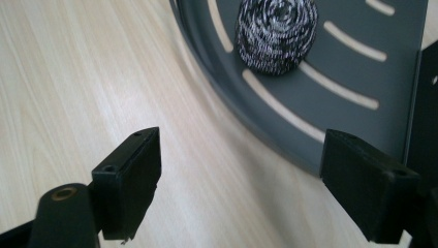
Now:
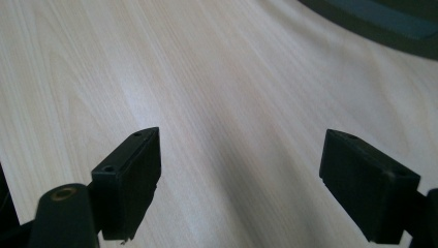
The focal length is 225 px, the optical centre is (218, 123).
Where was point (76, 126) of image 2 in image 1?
hidden
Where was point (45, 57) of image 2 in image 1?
[29, 153]
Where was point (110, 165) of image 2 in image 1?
on the gripper
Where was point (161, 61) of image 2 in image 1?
hidden
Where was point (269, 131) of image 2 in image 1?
[212, 238]
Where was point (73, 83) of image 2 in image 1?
[53, 179]
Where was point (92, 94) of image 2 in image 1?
hidden
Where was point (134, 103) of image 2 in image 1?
hidden
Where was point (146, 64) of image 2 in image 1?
hidden
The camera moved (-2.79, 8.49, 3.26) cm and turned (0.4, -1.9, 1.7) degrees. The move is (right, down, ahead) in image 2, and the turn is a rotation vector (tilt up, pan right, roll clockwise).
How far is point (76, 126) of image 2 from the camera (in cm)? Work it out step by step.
Match in image 1: hidden, so can't triangulate
Depth by eye ≈ 16.1 cm
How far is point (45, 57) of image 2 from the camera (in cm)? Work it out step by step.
Match in image 1: (29, 153)
Lens distortion: small
With the camera's turn undone = (29, 153) rotated by (-0.4, 1.9, -1.7) degrees = (42, 159)
Shift in y = 159 - 57 = 102 px
Pixels from centre = 159 - 123 = 36 px
Depth = (focal length · move down - pixels from centre · move ahead) / shift = (225 · 8.49 - 36 · 3.26) / 102 = (1910.25 - 117.36) / 102 = 1792.89 / 102 = 17.6 cm
